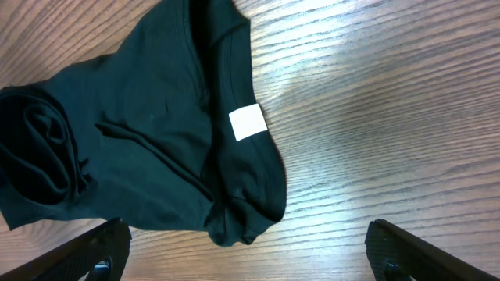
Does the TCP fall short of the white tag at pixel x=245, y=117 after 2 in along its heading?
yes
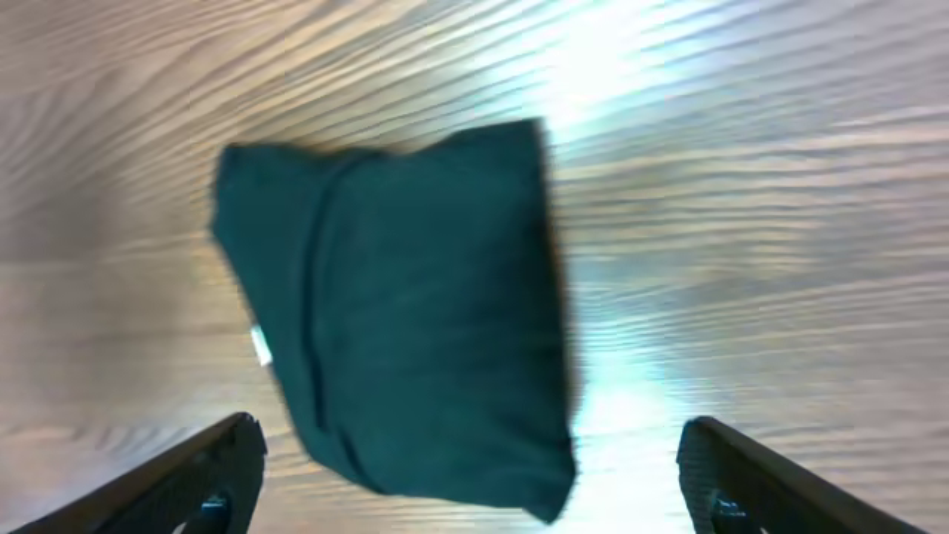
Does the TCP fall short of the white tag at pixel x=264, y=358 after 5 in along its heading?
yes
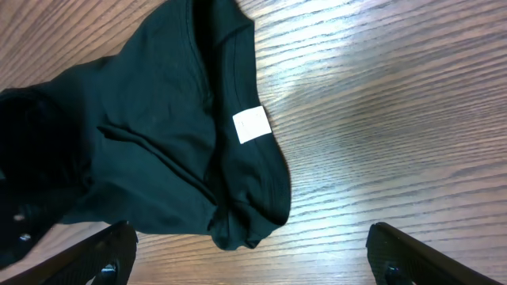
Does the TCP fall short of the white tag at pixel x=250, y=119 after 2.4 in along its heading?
yes
